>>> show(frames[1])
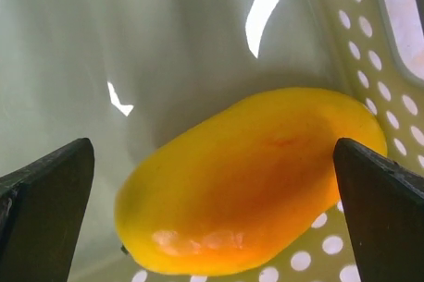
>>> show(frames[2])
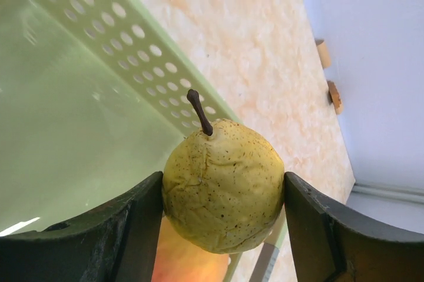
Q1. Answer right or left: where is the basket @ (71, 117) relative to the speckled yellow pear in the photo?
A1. Left

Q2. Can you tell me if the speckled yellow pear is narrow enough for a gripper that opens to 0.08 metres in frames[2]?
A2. Yes

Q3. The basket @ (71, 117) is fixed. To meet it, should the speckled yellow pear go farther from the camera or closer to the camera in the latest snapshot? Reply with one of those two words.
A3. Farther

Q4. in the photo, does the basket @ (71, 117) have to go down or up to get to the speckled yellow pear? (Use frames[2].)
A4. Down

